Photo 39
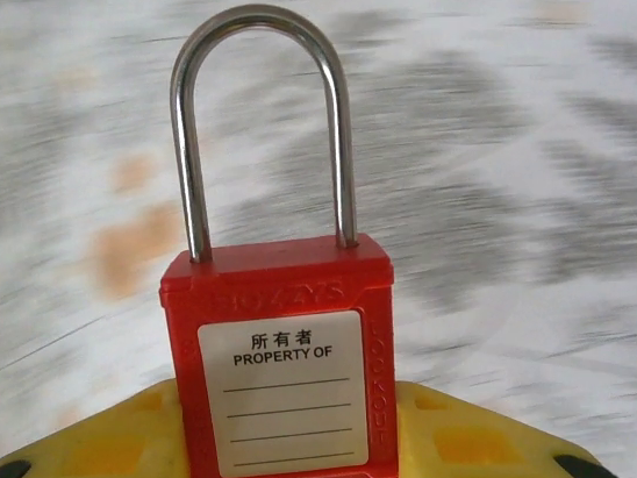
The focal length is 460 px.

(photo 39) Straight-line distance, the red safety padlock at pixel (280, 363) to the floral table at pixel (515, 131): 14.4 cm.
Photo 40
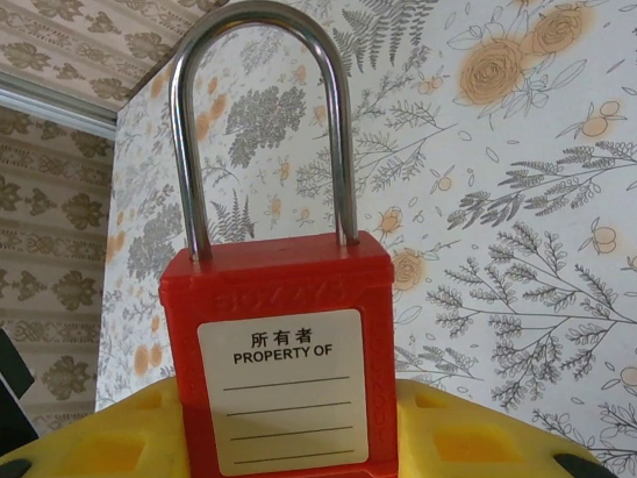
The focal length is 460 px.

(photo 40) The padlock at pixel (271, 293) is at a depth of 7.4 cm.
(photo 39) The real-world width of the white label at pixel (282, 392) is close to 2.8 cm.
